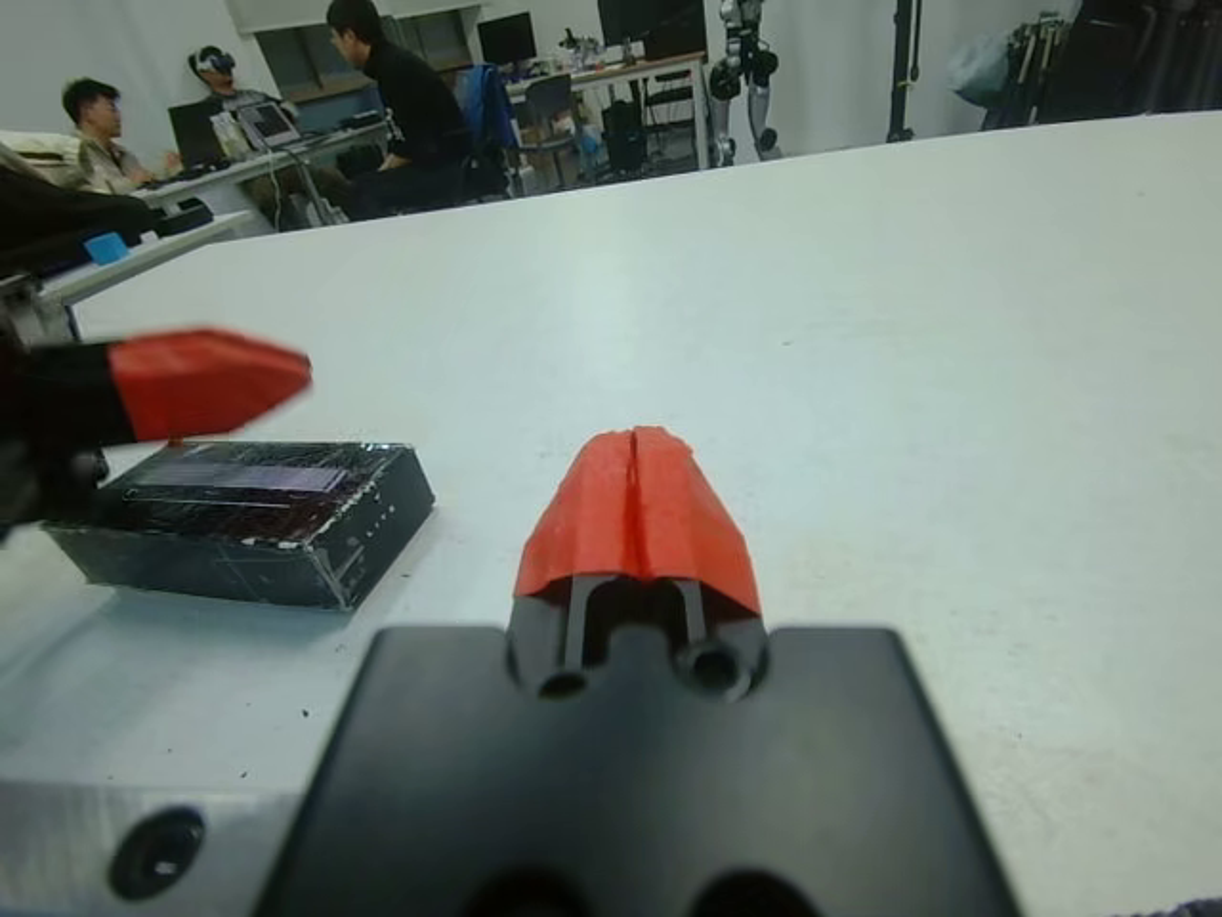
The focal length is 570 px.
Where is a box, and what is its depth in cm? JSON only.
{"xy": [281, 524], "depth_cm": 17.0}
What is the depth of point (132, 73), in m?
2.397
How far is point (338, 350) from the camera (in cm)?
36.5
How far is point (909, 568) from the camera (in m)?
0.150
